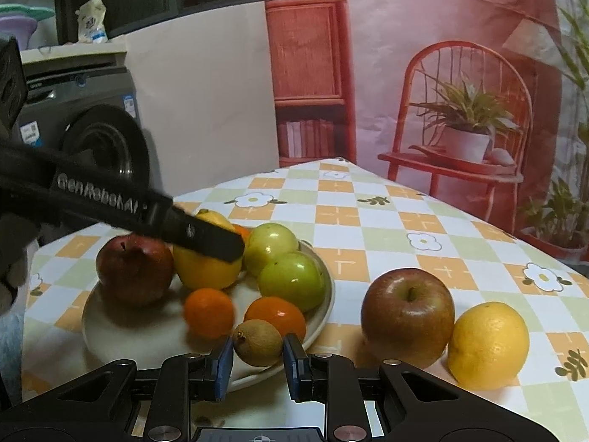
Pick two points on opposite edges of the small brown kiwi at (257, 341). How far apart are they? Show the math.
True span ≈ 2.3 cm
Endpoints: (257, 319), (257, 366)
Span in the image = 366 - 319 = 47 px
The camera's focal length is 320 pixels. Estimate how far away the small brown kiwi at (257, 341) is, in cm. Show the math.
Depth = focal length · true span / span in the image = 320 · 2.3 / 47 = 15.7 cm
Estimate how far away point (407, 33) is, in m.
0.549
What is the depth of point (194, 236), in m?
0.159
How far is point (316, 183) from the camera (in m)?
0.486
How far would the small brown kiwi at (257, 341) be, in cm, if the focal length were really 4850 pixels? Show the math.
Depth = focal length · true span / span in the image = 4850 · 2.3 / 47 = 237.3 cm
